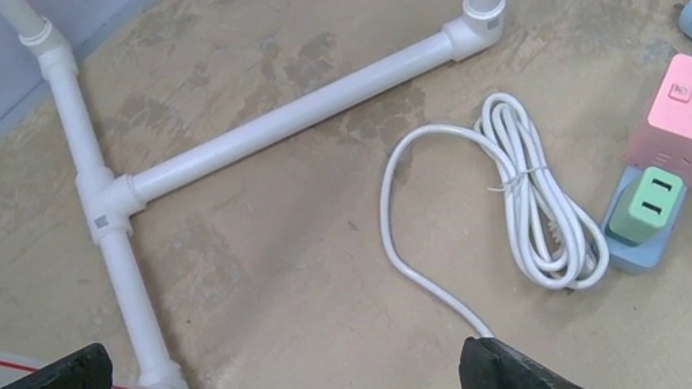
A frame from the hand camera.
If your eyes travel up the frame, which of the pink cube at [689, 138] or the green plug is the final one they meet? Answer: the pink cube
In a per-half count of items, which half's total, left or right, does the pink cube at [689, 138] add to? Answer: right
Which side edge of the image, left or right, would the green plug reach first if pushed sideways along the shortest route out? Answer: right
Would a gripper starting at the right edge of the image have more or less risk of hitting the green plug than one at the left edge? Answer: more
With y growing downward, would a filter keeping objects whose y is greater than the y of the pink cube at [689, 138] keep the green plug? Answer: yes
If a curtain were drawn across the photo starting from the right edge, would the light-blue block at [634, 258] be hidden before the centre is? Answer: yes
